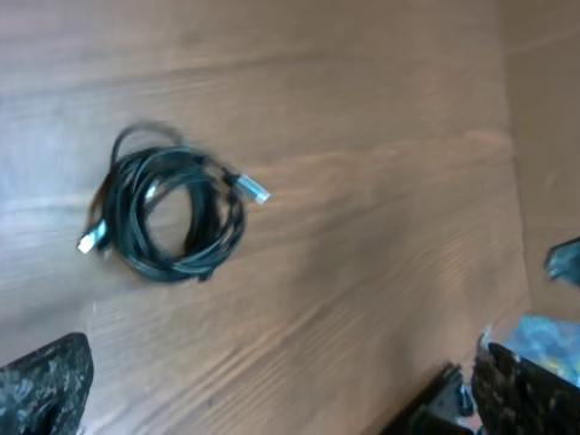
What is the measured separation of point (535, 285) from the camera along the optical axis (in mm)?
915

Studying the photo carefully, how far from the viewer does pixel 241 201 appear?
1.208 ft

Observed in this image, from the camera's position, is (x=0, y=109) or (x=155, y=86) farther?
(x=155, y=86)

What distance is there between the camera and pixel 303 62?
437mm

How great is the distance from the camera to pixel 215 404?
35.0cm

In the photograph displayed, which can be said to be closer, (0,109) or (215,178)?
(0,109)

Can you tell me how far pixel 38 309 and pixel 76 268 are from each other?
35mm

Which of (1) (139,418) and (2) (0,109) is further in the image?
(1) (139,418)

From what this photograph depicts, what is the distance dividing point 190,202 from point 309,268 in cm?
16.0

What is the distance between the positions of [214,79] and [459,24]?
55.6cm

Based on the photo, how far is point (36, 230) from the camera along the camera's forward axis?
262 millimetres

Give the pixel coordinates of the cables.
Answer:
(168,214)

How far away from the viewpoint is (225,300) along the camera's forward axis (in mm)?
360

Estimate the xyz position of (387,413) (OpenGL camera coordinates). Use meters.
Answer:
(0.130, -0.263, -0.524)

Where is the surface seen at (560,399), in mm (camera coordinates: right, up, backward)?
(46, -31, -67)

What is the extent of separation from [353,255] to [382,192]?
103 millimetres

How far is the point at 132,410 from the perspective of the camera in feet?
0.987

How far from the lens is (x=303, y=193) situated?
43.2 centimetres
